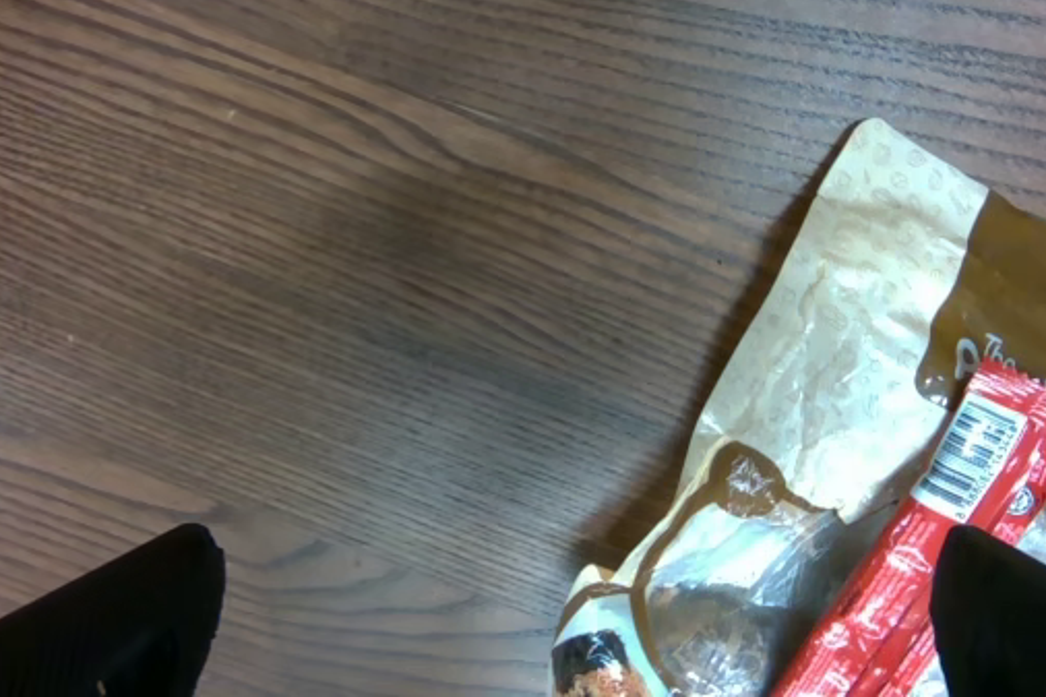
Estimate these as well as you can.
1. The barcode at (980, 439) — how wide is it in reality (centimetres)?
1.6
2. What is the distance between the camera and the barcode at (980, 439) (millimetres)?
172
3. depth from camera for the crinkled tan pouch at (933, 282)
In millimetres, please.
181
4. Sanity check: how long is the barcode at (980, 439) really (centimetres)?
3.2
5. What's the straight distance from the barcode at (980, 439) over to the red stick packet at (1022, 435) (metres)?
0.010
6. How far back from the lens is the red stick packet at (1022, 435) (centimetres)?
17.0
